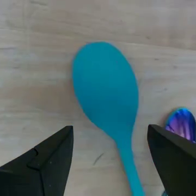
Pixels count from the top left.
Operator: How far off is the teal spoon @ (106, 98) from whoever took this picture?
Robot: 0.111 m.
Operator: Which would the camera see as farther away: the surface at (80, 136) or the surface at (107, 188)?
Robot: The surface at (107, 188).
Operator: Looking at this photo, what's the depth of the surface at (164, 76)?
Robot: 0.119 m.
Operator: please estimate depth for the surface at (151, 79)
Robot: 0.118 m.
Operator: From this vantage point, how far off is the surface at (109, 95)?
Robot: 0.111 m.
Operator: How far away does the surface at (75, 42) sit from the point where this was shot?
Robot: 0.099 m.
